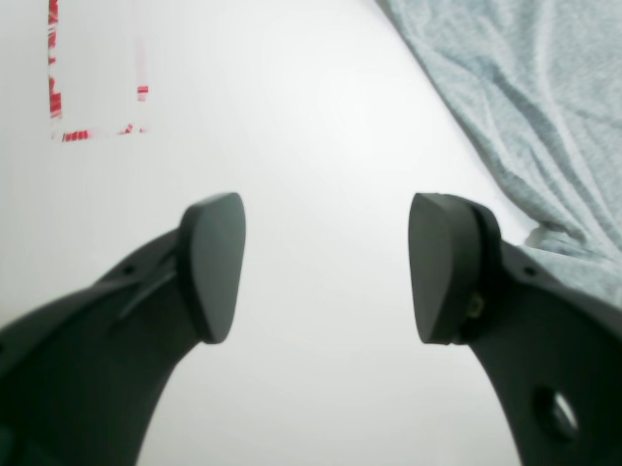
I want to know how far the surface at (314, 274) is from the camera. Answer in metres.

0.269 m

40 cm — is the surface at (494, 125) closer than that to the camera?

Yes

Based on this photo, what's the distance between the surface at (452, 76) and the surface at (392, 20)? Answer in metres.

0.074 m

